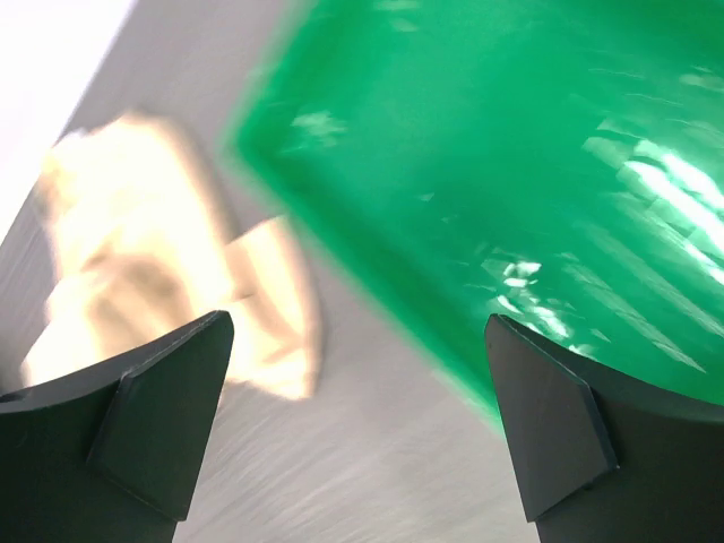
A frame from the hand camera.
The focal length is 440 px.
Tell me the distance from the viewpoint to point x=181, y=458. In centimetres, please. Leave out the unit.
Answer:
11.0
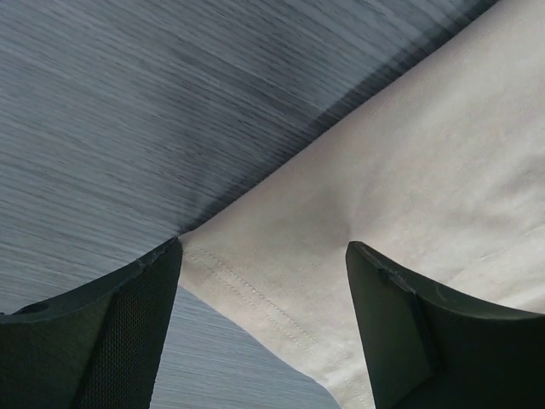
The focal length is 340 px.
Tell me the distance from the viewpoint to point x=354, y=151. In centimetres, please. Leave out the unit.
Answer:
13.9
